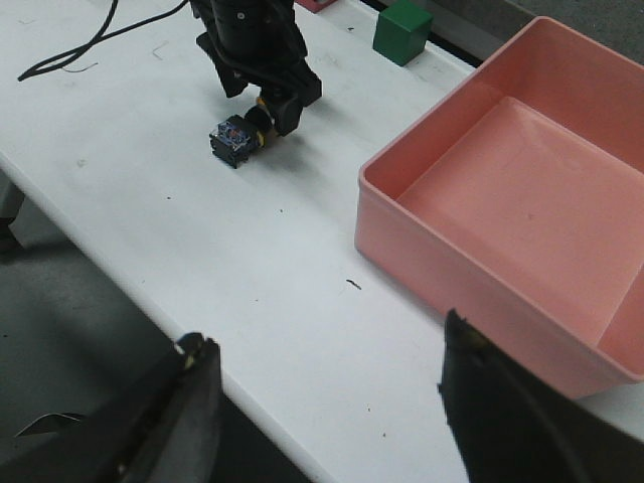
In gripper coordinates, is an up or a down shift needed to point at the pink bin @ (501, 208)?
Down.

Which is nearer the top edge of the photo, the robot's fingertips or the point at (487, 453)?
The robot's fingertips.

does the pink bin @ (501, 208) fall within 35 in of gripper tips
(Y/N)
Y.

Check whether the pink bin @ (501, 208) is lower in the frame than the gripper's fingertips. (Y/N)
N.

